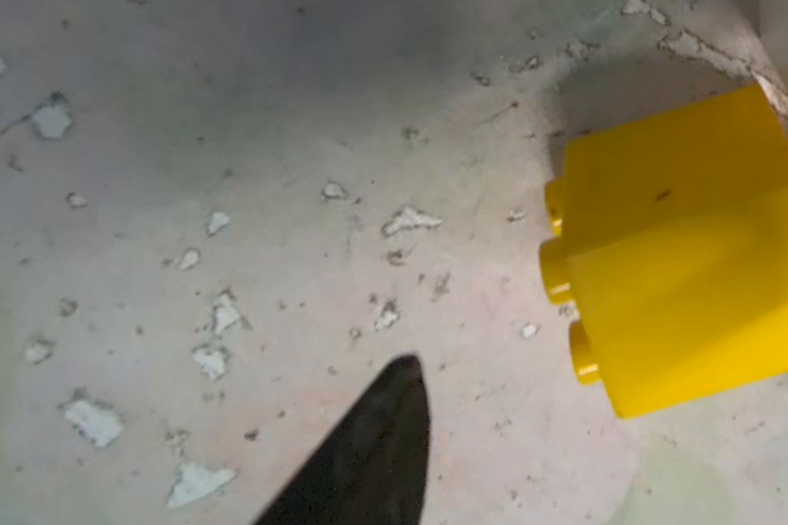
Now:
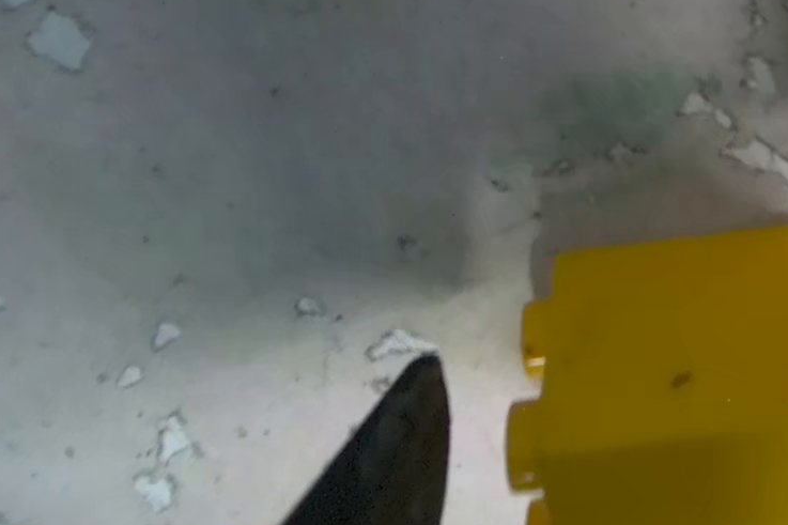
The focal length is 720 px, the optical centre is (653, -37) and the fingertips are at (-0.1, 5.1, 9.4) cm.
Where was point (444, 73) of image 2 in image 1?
out of view
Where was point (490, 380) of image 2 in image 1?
[484, 248]
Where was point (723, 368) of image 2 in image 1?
[695, 182]
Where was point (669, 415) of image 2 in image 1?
[658, 218]
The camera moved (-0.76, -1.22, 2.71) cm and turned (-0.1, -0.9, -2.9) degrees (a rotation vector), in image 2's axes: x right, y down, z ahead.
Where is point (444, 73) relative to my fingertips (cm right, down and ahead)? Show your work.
Match in image 1: out of view, so can't triangulate
Depth ~ 9.9 cm
Right of the camera = (x - centre x) * depth / focal length = (444 - 653) * 9.9 / 720 = -2.9 cm
Down from the camera = (y - centre y) * depth / focal length = (73 - (-37)) * 9.9 / 720 = 1.5 cm
Offset = (right, down, depth) - fingertips = (-2.9, 1.5, 9.9) - (-0.1, 5.1, 9.4) = (-2.8, -3.6, 0.5) cm
Between the fingers? no
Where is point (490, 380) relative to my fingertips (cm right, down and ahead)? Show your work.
Match in image 1: (484, 248)
Lens distortion: small
Corrected for the turn = (484, 248) rotated by (0.1, 0.9, 2.9) degrees = (482, 237)
Disparity in y = 237 - 380 = -143 px
Pixels from centre = 237 - (-37) = 274 px
Depth = (focal length * move down - pixels from centre * move ahead) / disparity = (720 * (-1.22) - 274 * 2.71) / (-143) = (-878.4 - 742.54) / (-143) = -1620.94 / (-143) = 11.3 cm
Right of the camera ~ -2.5 cm
Down from the camera ~ 6.1 cm
Offset = (right, down, depth) - fingertips = (-2.5, 6.1, 11.3) - (-0.1, 5.1, 9.4) = (-2.4, 1.0, 1.9) cm
Between the fingers? maybe
